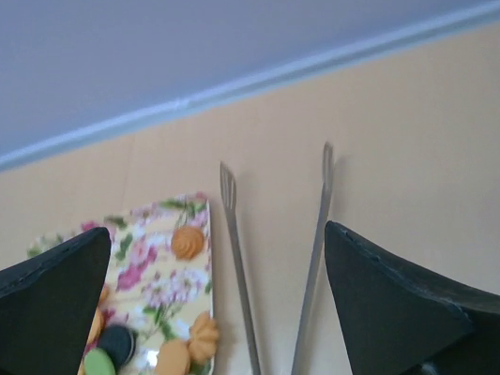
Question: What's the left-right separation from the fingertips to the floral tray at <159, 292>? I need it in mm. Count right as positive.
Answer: -72

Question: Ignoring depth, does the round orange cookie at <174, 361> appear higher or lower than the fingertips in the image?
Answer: lower

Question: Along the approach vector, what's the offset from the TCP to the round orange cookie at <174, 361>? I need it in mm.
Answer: 17

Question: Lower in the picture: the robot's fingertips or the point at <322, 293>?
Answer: the point at <322, 293>

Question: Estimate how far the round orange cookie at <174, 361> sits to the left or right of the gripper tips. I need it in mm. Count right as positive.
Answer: -47

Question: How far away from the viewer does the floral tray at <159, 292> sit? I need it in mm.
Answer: 416

